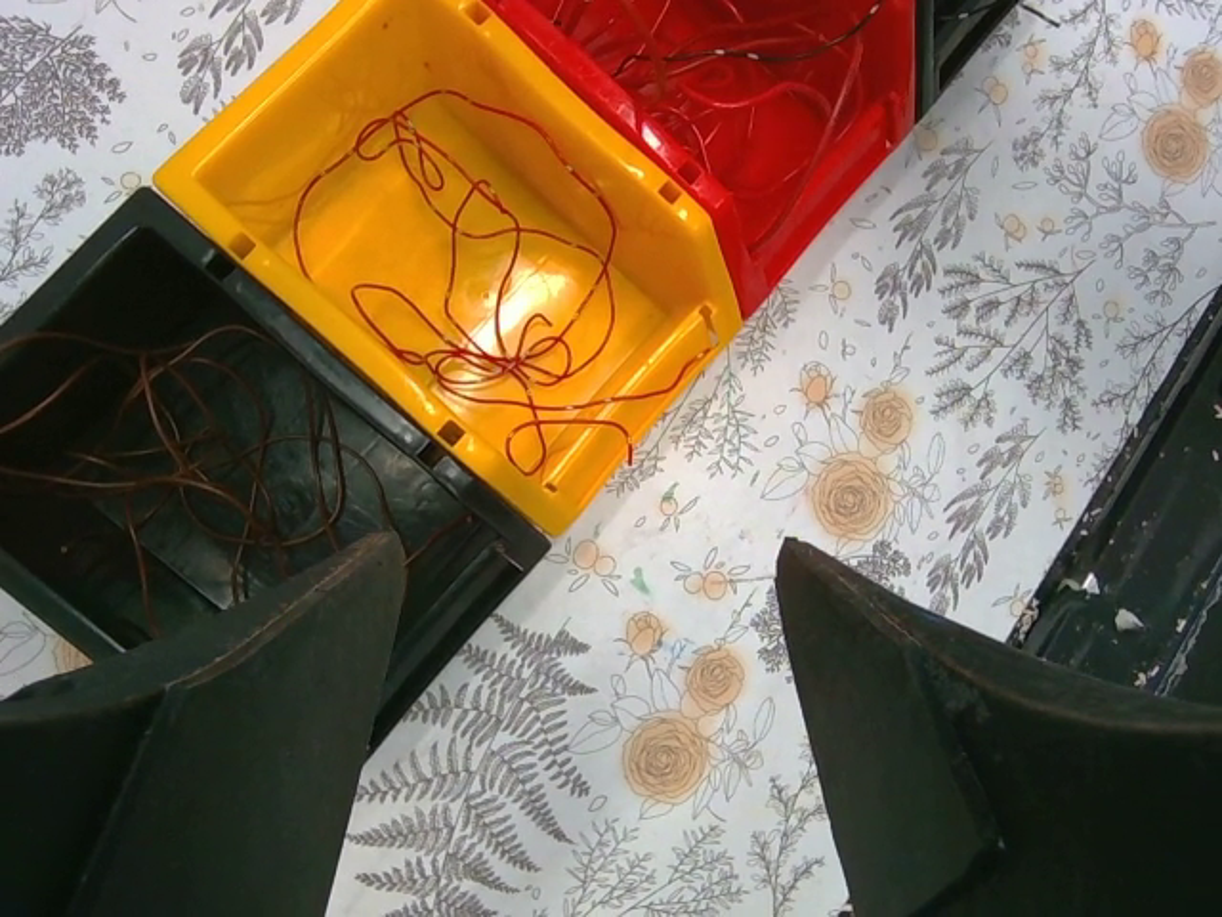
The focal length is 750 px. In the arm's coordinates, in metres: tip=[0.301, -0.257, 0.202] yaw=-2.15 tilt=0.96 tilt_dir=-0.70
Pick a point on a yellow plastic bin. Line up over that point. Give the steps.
Yellow plastic bin: pixel (308, 176)
Going straight down, the gripper lands at: (530, 537)
Offset right in the picture ≈ -0.087 m
Offset up in the picture ≈ 0.139 m
Picture right, in the arm's axes = (cos(yaw), sin(yaw)) = (cos(-2.15), sin(-2.15)) = (-0.547, -0.837)
Picture up, in the arm's axes = (-sin(yaw), cos(yaw)) = (0.837, -0.547)
Move = offset right × picture right + offset up × picture up = -0.087 × (-0.547, -0.837) + 0.139 × (0.837, -0.547) = (0.164, -0.003) m
Goal = tip + move = (0.301, -0.257) + (0.164, -0.003) = (0.465, -0.260) m
Length of the move = √(0.164² + (-0.003)²) = 0.164 m
Already lined up (within 0.02 m)? 0.164 ≥ 0.02, so no
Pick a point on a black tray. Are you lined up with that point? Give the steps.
Black tray: pixel (146, 281)
Going straight down, the gripper lands at: (530, 537)
Offset right in the picture ≈ -0.130 m
Offset up in the picture ≈ 0.084 m
Picture right, in the arm's axes = (cos(yaw), sin(yaw)) = (cos(-2.15), sin(-2.15)) = (-0.547, -0.837)
Picture up, in the arm's axes = (-sin(yaw), cos(yaw)) = (0.837, -0.547)
Move = offset right × picture right + offset up × picture up = -0.130 × (-0.547, -0.837) + 0.084 × (0.837, -0.547) = (0.141, 0.063) m
Goal = tip + move = (0.301, -0.257) + (0.141, 0.063) = (0.442, -0.194) m
Length of the move = √(0.141² + 0.063²) = 0.154 m
Lined up (within 0.02 m)? 0.154 ≥ 0.02, so no
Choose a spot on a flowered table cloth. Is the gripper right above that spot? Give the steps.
Flowered table cloth: pixel (923, 409)
Going straight down, the gripper lands at: (530, 537)
Offset right in the picture ≈ 0.191 m
Offset up in the picture ≈ 0.060 m
Picture right, in the arm's axes = (cos(yaw), sin(yaw)) = (cos(-2.15), sin(-2.15)) = (-0.547, -0.837)
Picture up, in the arm's axes = (-sin(yaw), cos(yaw)) = (0.837, -0.547)
Move = offset right × picture right + offset up × picture up = 0.191 × (-0.547, -0.837) + 0.060 × (0.837, -0.547) = (-0.054, -0.193) m
Goal = tip + move = (0.301, -0.257) + (-0.054, -0.193) = (0.247, -0.450) m
Length of the move = √((-0.054)² + (-0.193)²) = 0.200 m
Lined up (within 0.02 m)? 0.200 ≥ 0.02, so no
